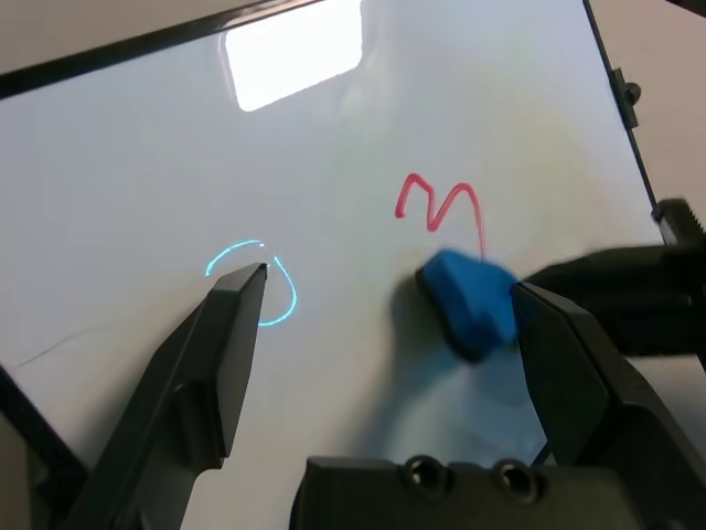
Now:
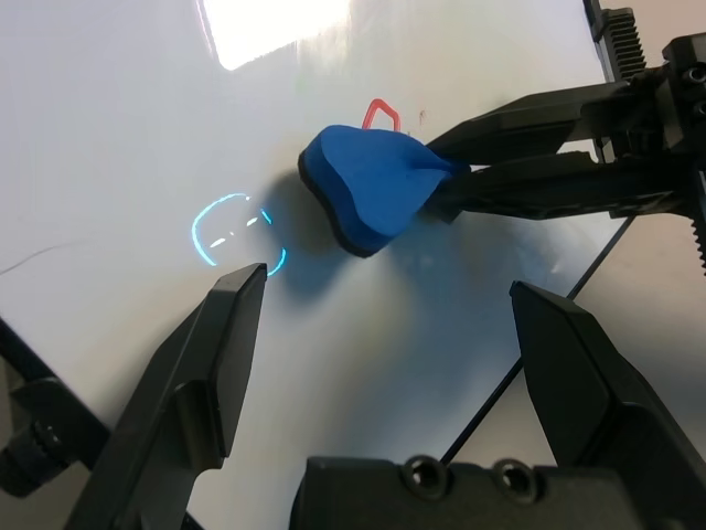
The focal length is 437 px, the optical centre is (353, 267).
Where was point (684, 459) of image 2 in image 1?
on the gripper
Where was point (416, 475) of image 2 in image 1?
on the gripper
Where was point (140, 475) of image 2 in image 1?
on the gripper
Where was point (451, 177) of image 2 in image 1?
moved
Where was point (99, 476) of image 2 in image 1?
on the gripper
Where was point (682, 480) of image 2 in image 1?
on the gripper
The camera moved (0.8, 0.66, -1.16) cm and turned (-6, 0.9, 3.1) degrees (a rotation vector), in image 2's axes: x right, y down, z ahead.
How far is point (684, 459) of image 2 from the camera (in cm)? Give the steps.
In image 1: it moves with the camera, so can't triangulate
Estimated depth ≈ 6.8 cm
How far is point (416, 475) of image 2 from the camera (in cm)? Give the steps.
In image 1: it moves with the camera, so can't triangulate
Estimated depth ≈ 5.9 cm
